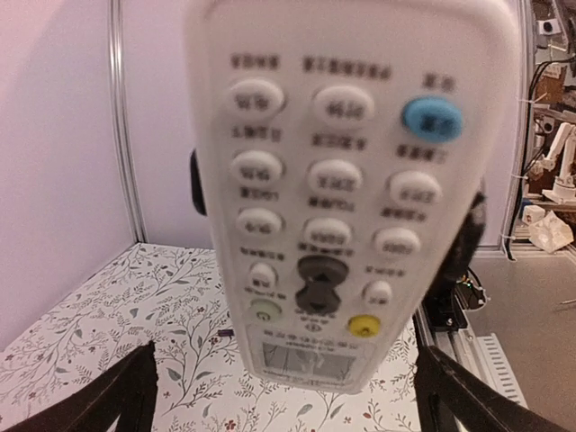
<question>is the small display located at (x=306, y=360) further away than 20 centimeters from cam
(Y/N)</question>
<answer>N.</answer>
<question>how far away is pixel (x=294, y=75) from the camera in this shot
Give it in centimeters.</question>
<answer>4 centimeters.</answer>
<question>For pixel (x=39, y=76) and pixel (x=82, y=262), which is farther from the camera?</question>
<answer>Pixel (x=82, y=262).</answer>
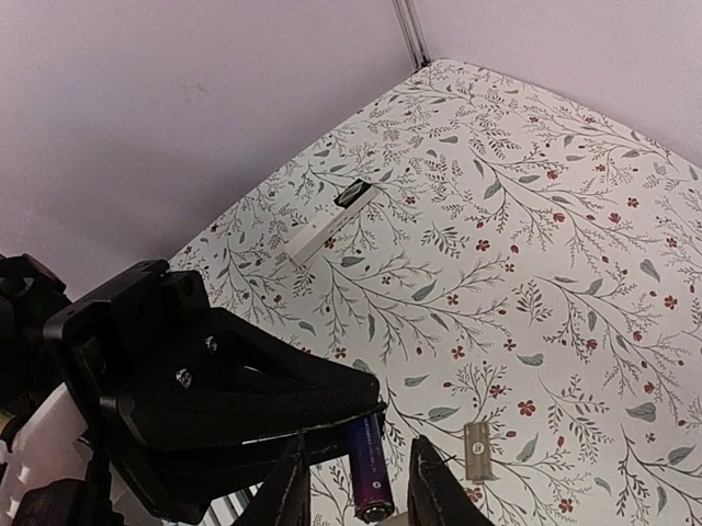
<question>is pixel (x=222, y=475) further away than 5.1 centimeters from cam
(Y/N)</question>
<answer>Y.</answer>
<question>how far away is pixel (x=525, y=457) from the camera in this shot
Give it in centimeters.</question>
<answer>29 centimeters.</answer>
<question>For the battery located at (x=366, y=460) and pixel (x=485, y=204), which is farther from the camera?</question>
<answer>Pixel (x=485, y=204).</answer>
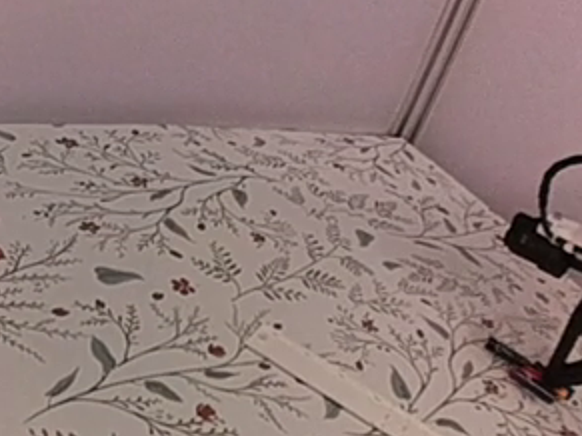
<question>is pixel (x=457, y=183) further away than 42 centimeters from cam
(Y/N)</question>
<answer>Y.</answer>
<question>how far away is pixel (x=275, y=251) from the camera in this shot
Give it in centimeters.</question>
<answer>53 centimeters.</answer>
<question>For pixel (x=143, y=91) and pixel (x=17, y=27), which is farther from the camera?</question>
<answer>Pixel (x=143, y=91).</answer>
